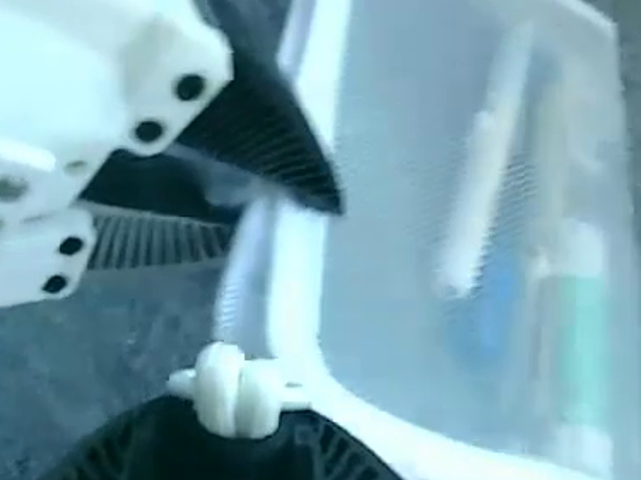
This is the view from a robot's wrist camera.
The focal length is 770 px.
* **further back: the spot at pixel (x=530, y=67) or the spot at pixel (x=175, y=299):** the spot at pixel (x=530, y=67)
